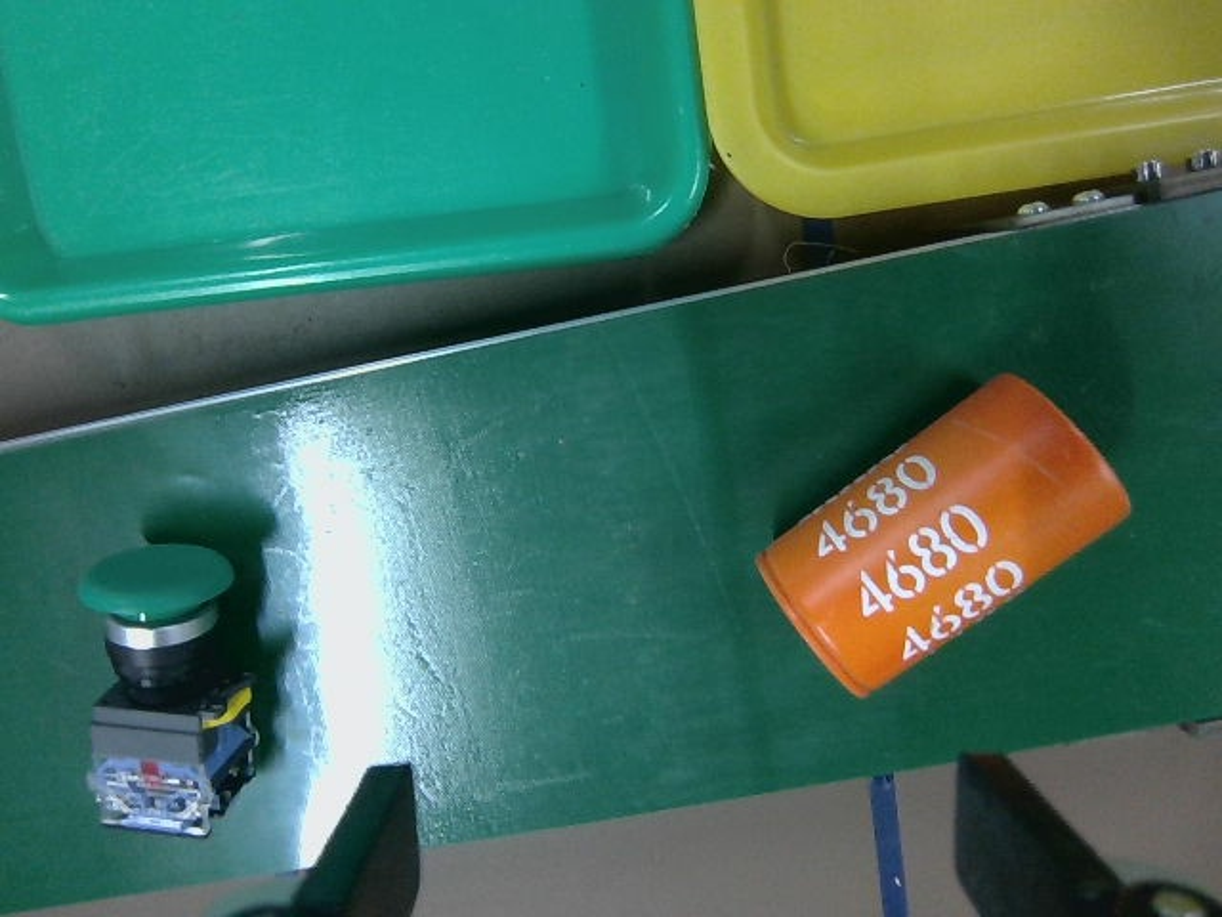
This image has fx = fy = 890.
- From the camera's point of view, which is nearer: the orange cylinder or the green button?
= orange cylinder
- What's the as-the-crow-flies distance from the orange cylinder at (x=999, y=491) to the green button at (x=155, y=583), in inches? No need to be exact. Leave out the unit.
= 9
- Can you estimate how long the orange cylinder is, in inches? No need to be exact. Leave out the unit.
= 3
